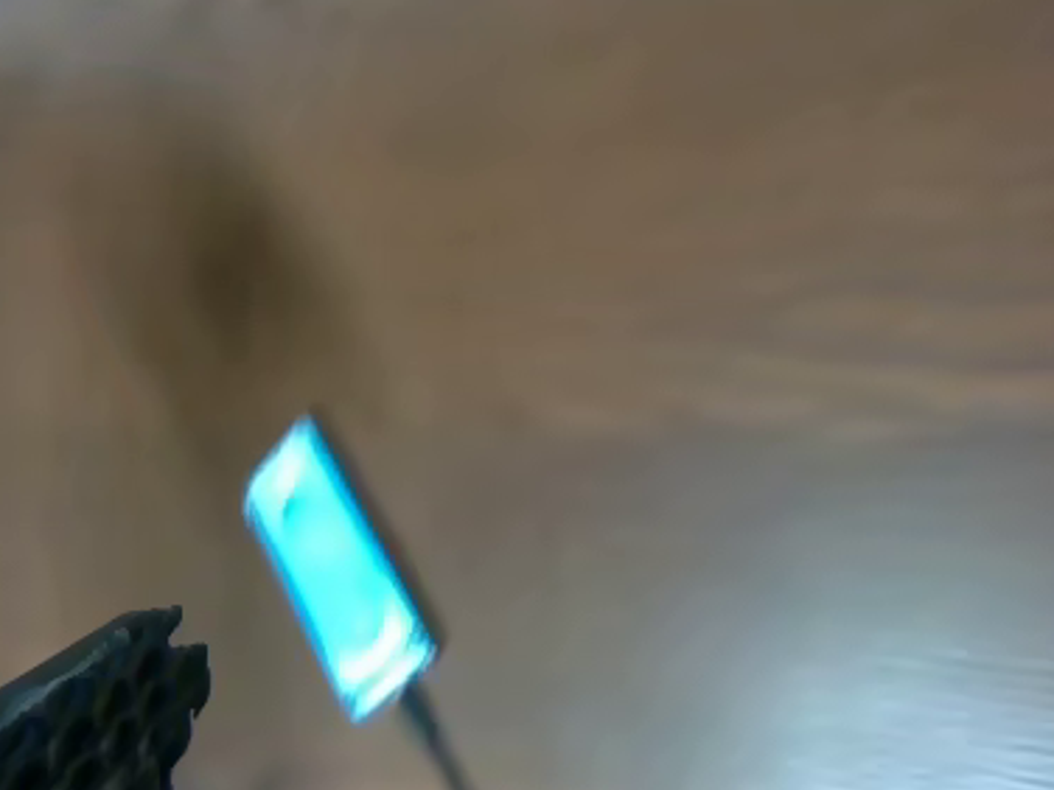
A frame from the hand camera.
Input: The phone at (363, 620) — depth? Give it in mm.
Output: 458 mm
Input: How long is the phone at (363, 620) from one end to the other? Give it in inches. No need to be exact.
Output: 6 in
